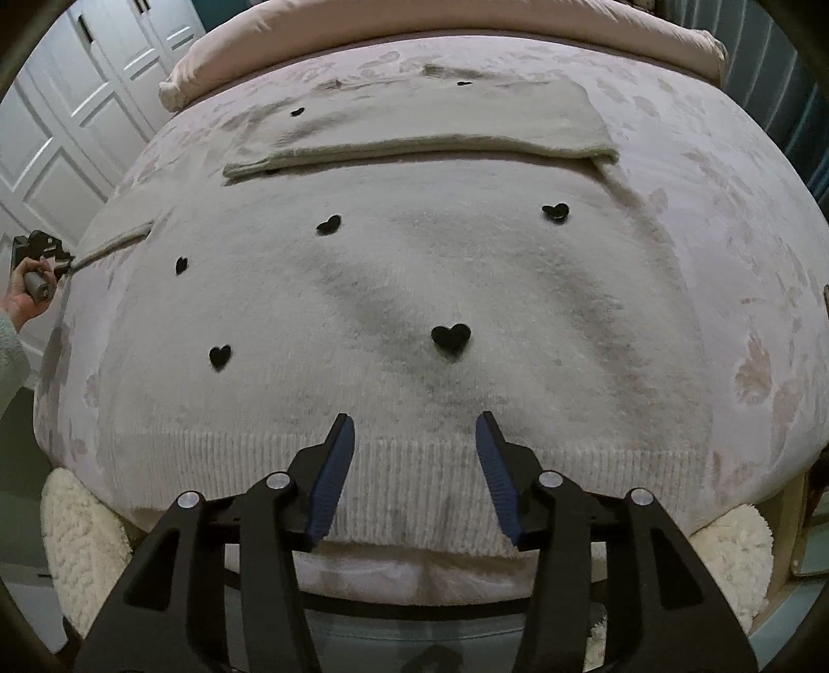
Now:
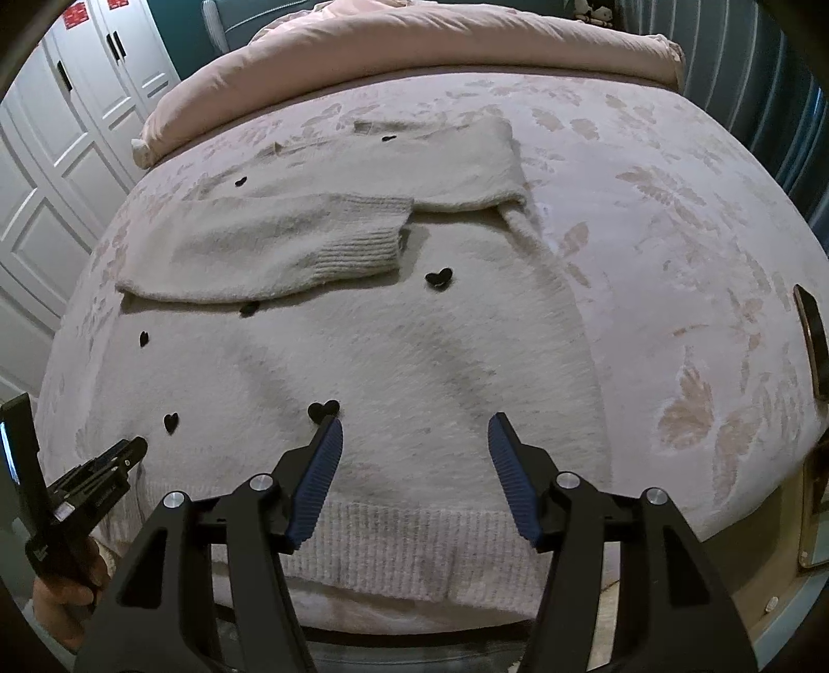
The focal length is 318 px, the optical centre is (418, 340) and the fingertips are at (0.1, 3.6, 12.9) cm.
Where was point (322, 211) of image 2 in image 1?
[410, 140]
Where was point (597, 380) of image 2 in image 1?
[699, 327]
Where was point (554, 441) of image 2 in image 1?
[671, 379]
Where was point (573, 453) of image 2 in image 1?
[688, 391]
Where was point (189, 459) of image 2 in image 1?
[248, 397]
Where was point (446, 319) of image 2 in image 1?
[568, 251]
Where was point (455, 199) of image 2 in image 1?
[553, 144]
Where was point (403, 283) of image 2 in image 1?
[515, 213]
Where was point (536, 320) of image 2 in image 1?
[644, 265]
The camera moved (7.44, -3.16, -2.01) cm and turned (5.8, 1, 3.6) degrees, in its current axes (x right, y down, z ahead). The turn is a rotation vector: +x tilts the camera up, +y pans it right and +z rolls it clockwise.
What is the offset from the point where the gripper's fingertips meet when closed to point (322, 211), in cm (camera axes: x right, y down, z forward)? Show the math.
Same point in image 1: (410, 140)
Lens distortion: too large to triangulate
Depth ≈ 27.0 cm
Right of the camera ≈ -8.9 cm
Down from the camera ≈ -12.0 cm
Offset = (right, down, depth) - fingertips = (-8.9, -12.0, 27.0) - (0.1, 3.6, 12.9) = (-9.0, -15.6, 14.1) cm
Between the fingers? no
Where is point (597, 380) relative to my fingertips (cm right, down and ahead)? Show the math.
Same point in image 1: (699, 327)
Lens distortion: too large to triangulate
Depth ≈ 18.3 cm
Right of the camera ≈ 11.7 cm
Down from the camera ≈ 2.7 cm
Offset = (right, down, depth) - fingertips = (11.7, 2.7, 18.3) - (0.1, 3.6, 12.9) = (11.6, -0.9, 5.4) cm
Between the fingers? no
